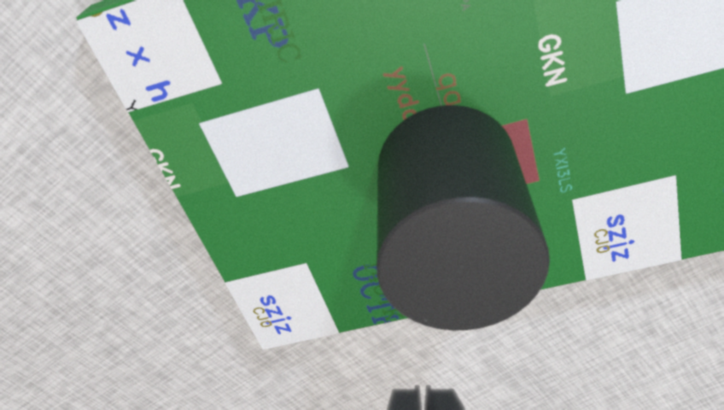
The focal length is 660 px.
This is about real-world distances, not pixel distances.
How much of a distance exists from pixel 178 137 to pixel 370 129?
7.2cm

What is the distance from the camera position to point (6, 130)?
0.855 feet

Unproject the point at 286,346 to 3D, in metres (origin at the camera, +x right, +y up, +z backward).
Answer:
(-0.037, -0.070, -0.325)

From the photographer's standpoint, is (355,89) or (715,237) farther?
(715,237)

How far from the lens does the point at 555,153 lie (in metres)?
0.243

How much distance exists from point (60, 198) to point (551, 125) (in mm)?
203

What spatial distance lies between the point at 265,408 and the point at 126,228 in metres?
0.129

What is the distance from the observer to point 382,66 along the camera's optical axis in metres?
0.226

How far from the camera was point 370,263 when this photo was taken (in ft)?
0.901

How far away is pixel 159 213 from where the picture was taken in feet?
0.923

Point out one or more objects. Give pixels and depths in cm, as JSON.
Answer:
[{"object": "book", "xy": [346, 73], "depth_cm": 22.8}, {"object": "cylinder", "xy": [456, 222], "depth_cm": 18.7}]

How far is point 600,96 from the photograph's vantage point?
230mm

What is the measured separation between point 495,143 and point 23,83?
0.583 ft

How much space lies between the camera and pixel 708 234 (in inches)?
10.31

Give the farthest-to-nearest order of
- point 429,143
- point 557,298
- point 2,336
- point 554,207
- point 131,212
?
point 2,336 > point 557,298 > point 131,212 > point 554,207 > point 429,143

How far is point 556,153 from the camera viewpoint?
0.797 ft

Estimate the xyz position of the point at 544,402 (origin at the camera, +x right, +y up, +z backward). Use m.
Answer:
(0.095, -0.103, -0.343)

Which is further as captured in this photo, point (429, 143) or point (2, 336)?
point (2, 336)
